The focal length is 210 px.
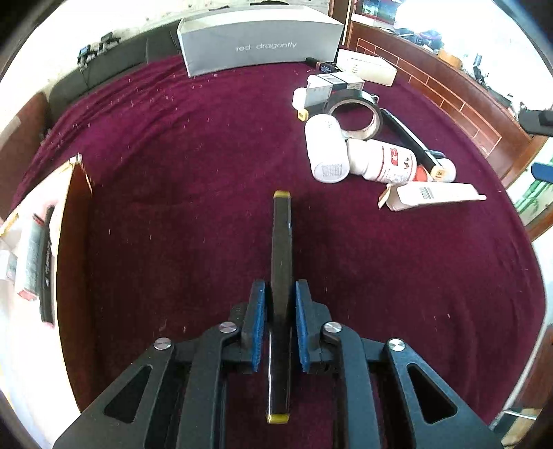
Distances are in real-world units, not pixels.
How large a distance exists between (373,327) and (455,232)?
0.142 metres

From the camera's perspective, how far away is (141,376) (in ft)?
0.160

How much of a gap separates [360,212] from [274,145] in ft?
0.351

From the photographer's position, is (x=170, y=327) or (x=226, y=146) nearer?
(x=170, y=327)

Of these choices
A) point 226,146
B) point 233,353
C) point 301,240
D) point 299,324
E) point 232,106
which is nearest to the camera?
point 233,353

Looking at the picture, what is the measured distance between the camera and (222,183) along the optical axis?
6.94 inches

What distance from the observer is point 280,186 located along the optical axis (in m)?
0.177

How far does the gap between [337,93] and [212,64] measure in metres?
0.245

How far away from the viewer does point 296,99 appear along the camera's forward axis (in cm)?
21.8

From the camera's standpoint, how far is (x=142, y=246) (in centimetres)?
14.6

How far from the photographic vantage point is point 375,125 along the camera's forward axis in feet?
0.626

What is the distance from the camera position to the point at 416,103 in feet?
0.941

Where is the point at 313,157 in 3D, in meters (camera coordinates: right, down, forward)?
(0.029, -0.064, 0.169)

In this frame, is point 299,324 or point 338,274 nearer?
point 299,324

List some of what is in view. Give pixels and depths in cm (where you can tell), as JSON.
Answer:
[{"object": "long white box", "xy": [431, 197], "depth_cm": 14.7}, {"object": "open cardboard box", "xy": [65, 224]}, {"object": "maroon cloth", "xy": [172, 179], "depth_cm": 17.7}]

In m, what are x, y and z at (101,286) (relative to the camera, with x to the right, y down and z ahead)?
(-0.148, 0.044, 0.128)

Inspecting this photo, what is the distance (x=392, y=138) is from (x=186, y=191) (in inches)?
9.39

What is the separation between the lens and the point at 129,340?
113 mm
